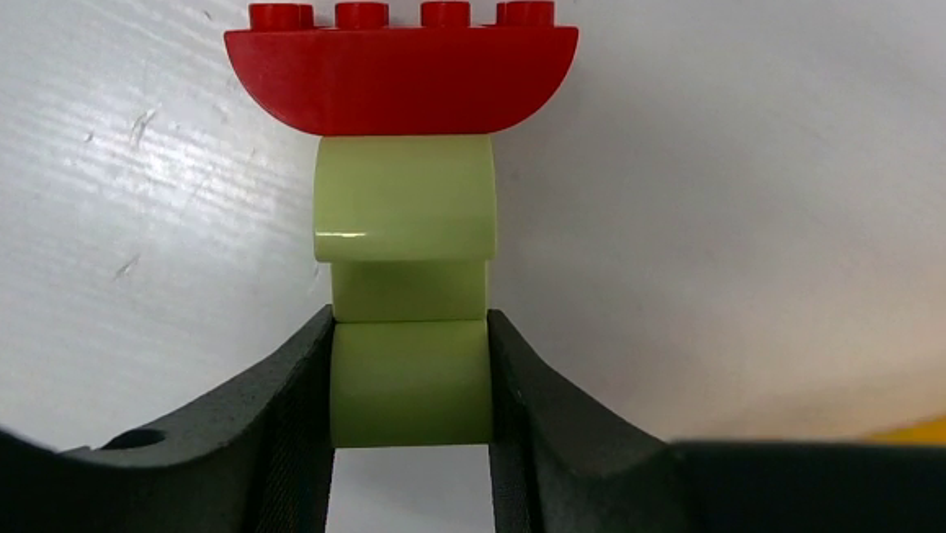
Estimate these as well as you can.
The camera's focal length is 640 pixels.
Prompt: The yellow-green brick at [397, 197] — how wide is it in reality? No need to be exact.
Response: 1 inch

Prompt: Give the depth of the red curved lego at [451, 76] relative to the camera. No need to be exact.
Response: 4 inches

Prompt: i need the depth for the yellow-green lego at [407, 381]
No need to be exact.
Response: 5 inches

